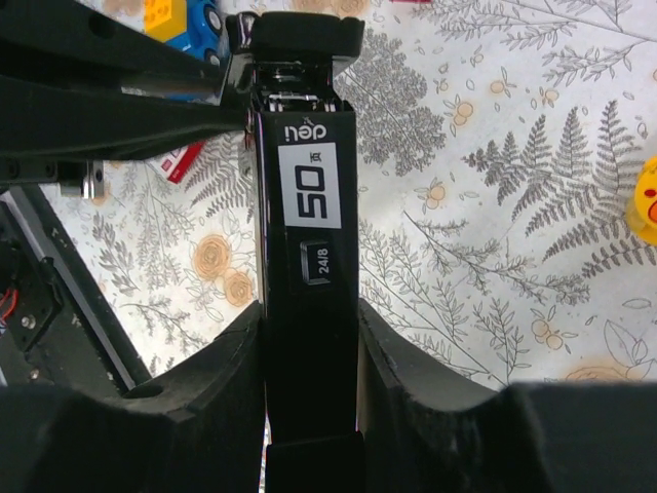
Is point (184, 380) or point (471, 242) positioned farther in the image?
point (471, 242)

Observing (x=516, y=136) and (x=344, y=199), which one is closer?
(x=344, y=199)

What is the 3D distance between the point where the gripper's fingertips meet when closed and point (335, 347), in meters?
0.04

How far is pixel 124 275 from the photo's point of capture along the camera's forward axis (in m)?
0.42

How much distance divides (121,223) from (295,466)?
15.12 inches

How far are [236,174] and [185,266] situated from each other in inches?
3.65

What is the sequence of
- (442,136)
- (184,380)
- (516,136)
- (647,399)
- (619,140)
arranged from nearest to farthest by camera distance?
(647,399)
(184,380)
(619,140)
(516,136)
(442,136)

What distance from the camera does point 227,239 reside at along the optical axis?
0.37 m

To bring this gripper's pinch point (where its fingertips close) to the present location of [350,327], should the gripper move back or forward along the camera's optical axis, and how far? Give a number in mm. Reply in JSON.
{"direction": "back", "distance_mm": 35}

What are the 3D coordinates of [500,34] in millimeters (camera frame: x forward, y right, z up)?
(303, 116, 143)

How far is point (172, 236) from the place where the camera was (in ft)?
1.31

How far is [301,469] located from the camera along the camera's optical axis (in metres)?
0.11

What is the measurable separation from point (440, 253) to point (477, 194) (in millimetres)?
44

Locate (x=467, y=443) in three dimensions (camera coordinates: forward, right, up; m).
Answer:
(0.040, 0.013, -0.018)

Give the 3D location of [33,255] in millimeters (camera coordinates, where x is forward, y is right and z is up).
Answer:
(480, -329, -10)

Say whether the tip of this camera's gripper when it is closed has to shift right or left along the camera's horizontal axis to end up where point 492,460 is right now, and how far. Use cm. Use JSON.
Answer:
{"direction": "right", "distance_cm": 1.9}

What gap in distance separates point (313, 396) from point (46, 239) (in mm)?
483

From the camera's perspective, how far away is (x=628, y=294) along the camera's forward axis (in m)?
0.24

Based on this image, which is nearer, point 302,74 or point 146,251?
point 302,74

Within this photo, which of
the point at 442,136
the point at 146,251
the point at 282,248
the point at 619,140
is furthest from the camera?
the point at 146,251

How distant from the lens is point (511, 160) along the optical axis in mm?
284

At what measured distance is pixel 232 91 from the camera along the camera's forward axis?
17.3cm

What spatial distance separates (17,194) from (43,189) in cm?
4.5

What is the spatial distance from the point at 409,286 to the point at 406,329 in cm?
2.8

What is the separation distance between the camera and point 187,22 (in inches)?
15.27

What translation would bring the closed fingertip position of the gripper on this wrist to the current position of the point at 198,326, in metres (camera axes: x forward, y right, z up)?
(0.218, -0.103, -0.047)

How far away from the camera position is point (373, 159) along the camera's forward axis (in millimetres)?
326
